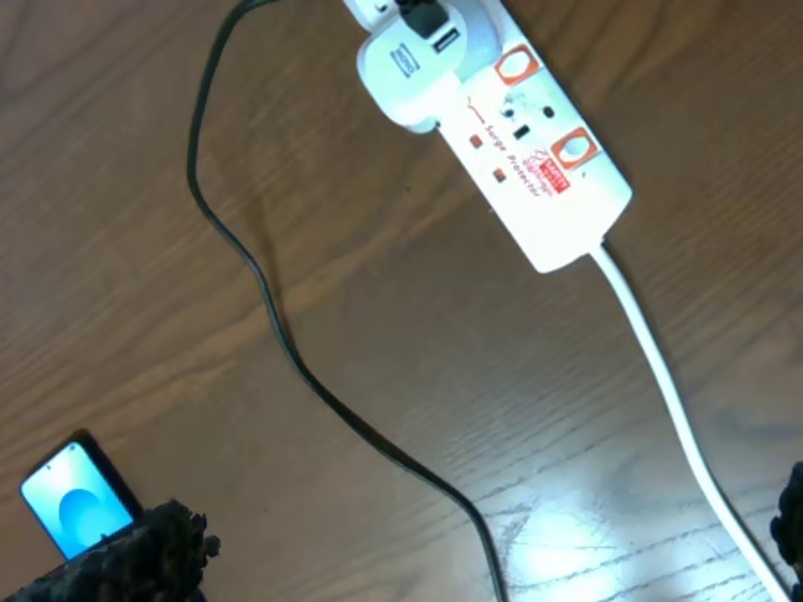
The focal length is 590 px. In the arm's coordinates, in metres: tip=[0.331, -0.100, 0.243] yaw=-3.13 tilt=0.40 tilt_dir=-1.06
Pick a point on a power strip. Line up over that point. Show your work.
Power strip: pixel (520, 137)
Spot straight below the gripper: (551, 346)
Error right in the image: about -0.017 m
Error up in the image: about 0.114 m
Image right, in the arm's axes = (cos(yaw), sin(yaw)) = (cos(-3.13), sin(-3.13)) = (-1.000, -0.012)
Image up, in the arm's axes = (-sin(yaw), cos(yaw)) = (0.012, -1.000)
Move = error right * image right + error up * image up = -0.017 * (-1.000, -0.012) + 0.114 * (0.012, -1.000) = (0.018, -0.114) m
Target = tip + move = (0.331, -0.100) + (0.018, -0.114) = (0.349, -0.214) m
Length of the move = sqrt(0.018^2 + (-0.114)^2) = 0.115 m
Lined up before moving (within 0.02 m)? 0.115 >= 0.02, so no
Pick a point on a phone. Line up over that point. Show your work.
Phone: pixel (85, 505)
Spot straight below the gripper: (551, 346)
Error right in the image: about -0.327 m
Error up in the image: about -0.126 m
Image right, in the arm's axes = (cos(yaw), sin(yaw)) = (cos(-3.13), sin(-3.13)) = (-1.000, -0.012)
Image up, in the arm's axes = (-sin(yaw), cos(yaw)) = (0.012, -1.000)
Move = error right * image right + error up * image up = -0.327 * (-1.000, -0.012) + (-0.126) * (0.012, -1.000) = (0.325, 0.130) m
Target = tip + move = (0.331, -0.100) + (0.325, 0.130) = (0.656, 0.030) m
Length of the move = sqrt(0.325^2 + 0.130^2) = 0.350 m
Lined up before moving (within 0.02 m)? 0.350 >= 0.02, so no
